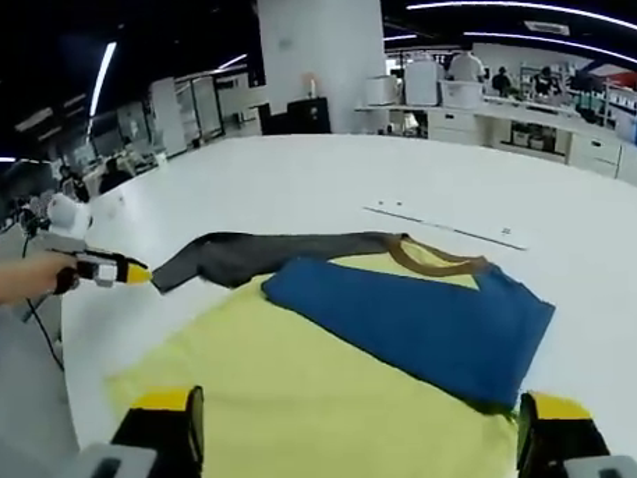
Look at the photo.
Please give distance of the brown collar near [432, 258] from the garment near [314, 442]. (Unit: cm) 26.3 centimetres
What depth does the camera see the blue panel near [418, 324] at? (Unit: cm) 26.7 centimetres
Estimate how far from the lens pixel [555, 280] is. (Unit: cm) 27.7 centimetres
